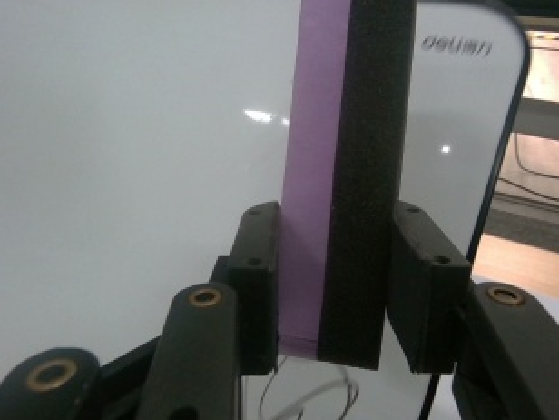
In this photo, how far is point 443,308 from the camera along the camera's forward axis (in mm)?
75

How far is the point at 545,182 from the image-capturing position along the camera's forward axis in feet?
5.558

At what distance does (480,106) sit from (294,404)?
15.9 cm

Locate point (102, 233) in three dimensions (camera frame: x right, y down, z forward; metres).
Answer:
(-0.107, 0.014, 0.243)

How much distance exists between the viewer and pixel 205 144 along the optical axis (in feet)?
0.724

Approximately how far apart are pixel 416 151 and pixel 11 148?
0.273 m

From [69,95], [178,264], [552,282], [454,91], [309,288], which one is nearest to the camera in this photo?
[309,288]

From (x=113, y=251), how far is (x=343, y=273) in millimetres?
182

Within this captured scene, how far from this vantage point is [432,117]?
174mm

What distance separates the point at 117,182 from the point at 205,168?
2.49 inches

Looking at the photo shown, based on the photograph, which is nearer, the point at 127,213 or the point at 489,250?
the point at 127,213

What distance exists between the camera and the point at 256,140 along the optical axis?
0.684ft

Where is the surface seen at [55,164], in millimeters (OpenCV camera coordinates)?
(-147, -30, 265)

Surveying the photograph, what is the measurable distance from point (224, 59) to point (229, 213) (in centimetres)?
8.7

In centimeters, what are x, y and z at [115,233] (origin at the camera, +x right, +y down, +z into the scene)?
(-9.8, 1.4, 23.9)

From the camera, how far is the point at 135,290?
22.9 cm

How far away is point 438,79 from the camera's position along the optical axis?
0.175 meters

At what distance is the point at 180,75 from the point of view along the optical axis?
231 millimetres

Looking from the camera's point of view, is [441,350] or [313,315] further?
[313,315]

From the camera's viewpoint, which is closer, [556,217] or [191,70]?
[191,70]

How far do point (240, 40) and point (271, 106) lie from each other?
1.72 inches

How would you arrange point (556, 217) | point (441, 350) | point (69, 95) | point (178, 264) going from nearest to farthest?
point (441, 350) → point (178, 264) → point (69, 95) → point (556, 217)

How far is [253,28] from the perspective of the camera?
0.707 feet
